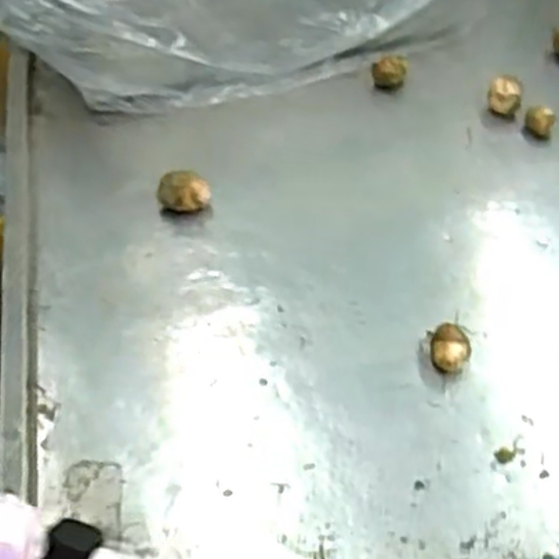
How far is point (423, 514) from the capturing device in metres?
0.640

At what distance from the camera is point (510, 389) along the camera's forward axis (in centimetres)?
71.5

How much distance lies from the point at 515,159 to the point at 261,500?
18.52 inches

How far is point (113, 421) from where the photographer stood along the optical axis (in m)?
0.704

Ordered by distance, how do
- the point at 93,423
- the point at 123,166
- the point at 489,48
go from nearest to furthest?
the point at 93,423 → the point at 123,166 → the point at 489,48

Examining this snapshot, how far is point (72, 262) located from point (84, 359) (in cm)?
11.7

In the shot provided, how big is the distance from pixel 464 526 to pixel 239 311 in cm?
27.8

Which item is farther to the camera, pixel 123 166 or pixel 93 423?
pixel 123 166

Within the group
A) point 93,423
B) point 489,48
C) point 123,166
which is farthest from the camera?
point 489,48

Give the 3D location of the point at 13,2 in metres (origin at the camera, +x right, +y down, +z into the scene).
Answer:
(-0.232, -0.242, 0.834)

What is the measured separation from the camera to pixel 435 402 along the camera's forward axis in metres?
0.714

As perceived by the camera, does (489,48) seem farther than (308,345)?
Yes

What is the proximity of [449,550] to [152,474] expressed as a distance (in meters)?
0.238

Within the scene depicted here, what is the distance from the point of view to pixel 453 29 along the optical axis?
1002mm

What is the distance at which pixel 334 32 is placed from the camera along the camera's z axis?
3.067ft

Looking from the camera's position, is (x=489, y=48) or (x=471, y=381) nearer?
(x=471, y=381)

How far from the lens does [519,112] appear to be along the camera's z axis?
91.4 centimetres

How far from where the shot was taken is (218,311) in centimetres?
77.5

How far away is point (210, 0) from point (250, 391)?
0.390 m

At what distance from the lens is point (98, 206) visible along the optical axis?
0.883 meters

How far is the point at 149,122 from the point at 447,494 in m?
0.510

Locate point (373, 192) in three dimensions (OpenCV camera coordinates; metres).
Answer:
(0.097, -0.087, 0.881)

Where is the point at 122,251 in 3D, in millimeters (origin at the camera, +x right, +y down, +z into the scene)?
(-145, -23, 838)
